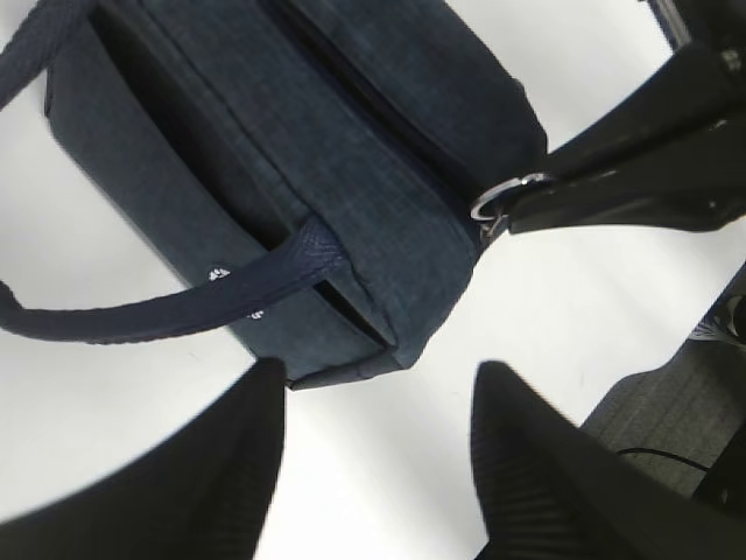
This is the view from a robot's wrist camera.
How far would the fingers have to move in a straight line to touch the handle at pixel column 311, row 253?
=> 8 cm.
